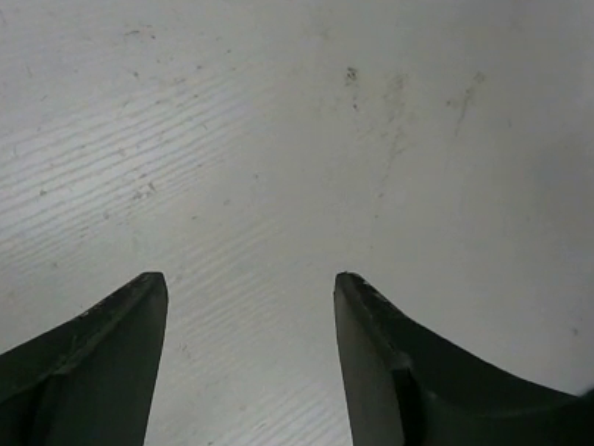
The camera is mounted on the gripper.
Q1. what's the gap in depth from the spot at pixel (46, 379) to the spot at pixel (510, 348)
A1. 24.8 centimeters

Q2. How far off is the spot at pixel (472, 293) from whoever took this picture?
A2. 32.0 centimeters

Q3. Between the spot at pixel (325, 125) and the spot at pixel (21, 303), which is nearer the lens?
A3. The spot at pixel (21, 303)

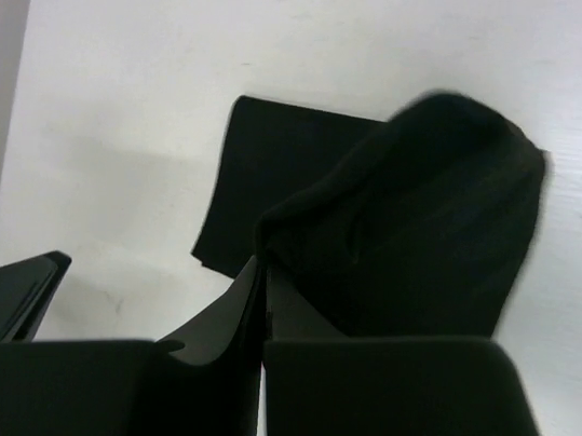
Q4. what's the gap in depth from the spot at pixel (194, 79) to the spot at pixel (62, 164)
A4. 9.9 centimeters

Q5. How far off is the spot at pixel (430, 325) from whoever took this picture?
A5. 27.1 centimeters

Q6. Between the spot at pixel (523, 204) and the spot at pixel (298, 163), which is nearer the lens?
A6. The spot at pixel (523, 204)

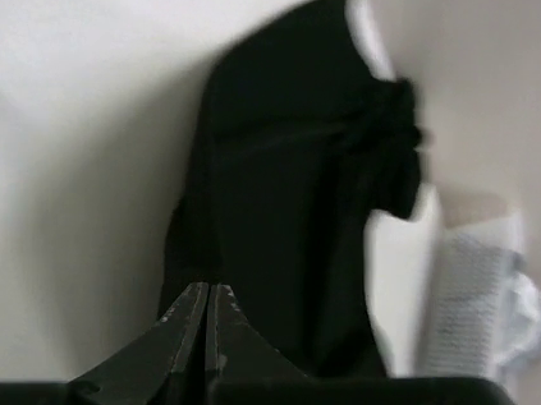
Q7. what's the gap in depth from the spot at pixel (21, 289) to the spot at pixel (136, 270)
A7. 6.0 centimeters

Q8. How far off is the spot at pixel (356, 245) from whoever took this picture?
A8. 49.9 centimeters

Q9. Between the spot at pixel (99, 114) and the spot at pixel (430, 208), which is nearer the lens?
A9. The spot at pixel (99, 114)

